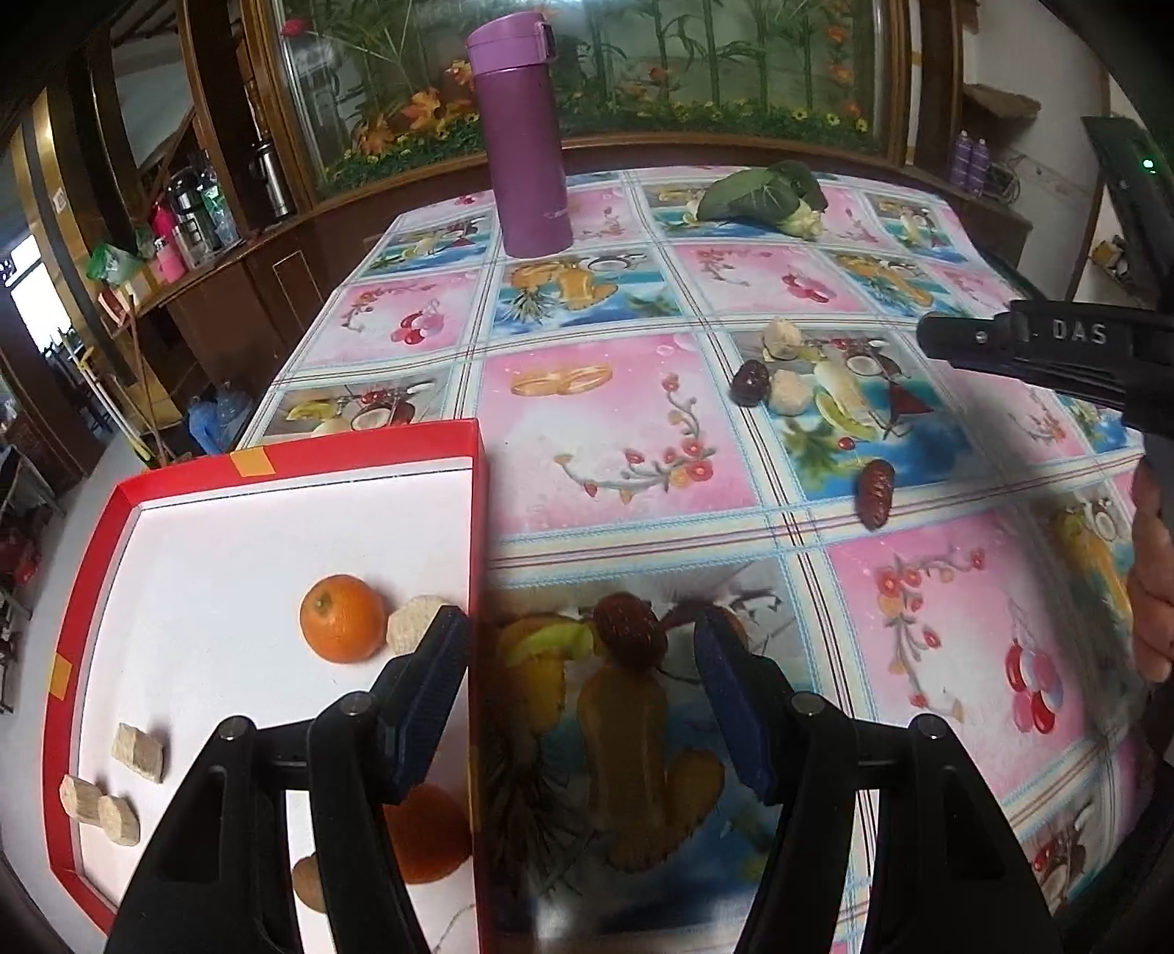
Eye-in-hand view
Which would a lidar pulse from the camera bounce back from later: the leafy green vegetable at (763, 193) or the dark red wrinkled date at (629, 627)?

the leafy green vegetable

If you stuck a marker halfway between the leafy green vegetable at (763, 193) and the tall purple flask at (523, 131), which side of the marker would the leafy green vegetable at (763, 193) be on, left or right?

right

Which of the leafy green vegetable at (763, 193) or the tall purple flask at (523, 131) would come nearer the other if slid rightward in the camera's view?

the tall purple flask

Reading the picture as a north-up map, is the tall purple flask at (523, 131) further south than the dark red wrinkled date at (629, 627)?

no

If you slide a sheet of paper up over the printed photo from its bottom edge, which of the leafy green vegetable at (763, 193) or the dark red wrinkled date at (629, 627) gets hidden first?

the dark red wrinkled date

